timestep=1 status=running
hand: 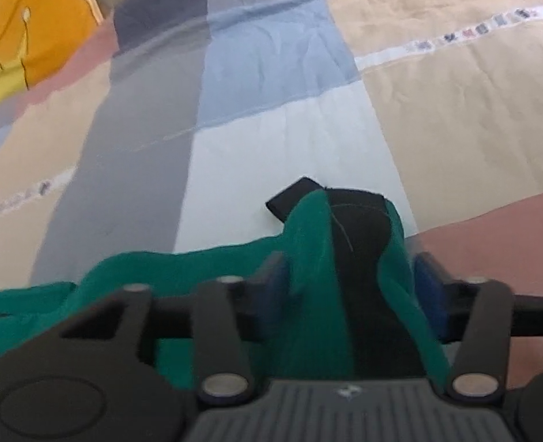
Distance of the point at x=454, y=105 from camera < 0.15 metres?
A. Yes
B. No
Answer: B.
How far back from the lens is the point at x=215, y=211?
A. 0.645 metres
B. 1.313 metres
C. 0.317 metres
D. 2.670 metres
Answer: C.
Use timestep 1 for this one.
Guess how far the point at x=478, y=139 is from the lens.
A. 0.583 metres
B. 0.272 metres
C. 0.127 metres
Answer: B.
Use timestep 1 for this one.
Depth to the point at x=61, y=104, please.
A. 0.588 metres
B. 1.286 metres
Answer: A.
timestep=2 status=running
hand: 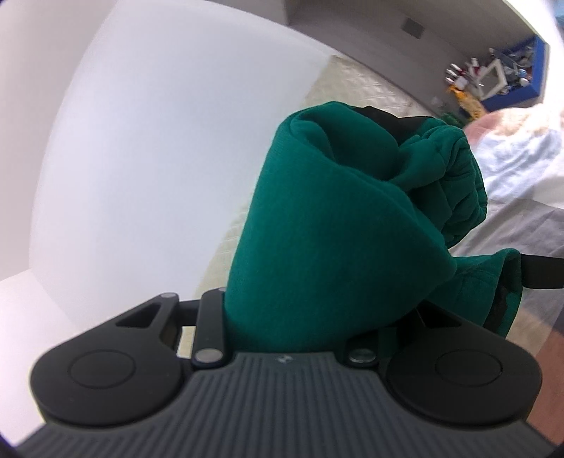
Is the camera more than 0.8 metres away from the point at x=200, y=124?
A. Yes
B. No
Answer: A.
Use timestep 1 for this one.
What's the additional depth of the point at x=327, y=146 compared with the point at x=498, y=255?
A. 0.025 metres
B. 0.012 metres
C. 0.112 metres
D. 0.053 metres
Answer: C.
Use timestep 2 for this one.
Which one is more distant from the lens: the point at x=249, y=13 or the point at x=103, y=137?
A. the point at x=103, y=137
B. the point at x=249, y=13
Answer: A.
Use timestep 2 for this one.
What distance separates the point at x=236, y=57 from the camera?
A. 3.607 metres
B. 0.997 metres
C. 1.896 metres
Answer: B.
